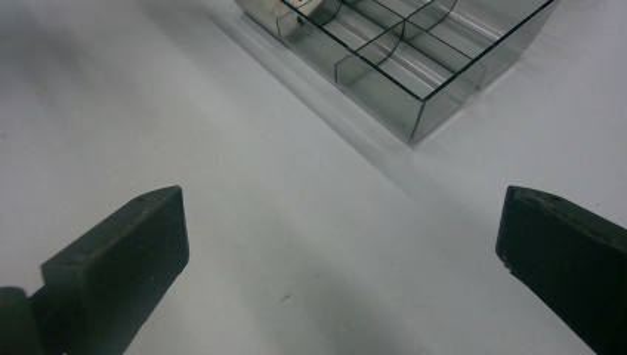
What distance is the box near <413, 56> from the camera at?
21.9 centimetres
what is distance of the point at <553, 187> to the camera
17.1 centimetres
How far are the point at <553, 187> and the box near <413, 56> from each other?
11.7 centimetres
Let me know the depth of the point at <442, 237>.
16.2 centimetres
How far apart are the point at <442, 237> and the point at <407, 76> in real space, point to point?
11.0 centimetres
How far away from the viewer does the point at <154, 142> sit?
20.3 centimetres
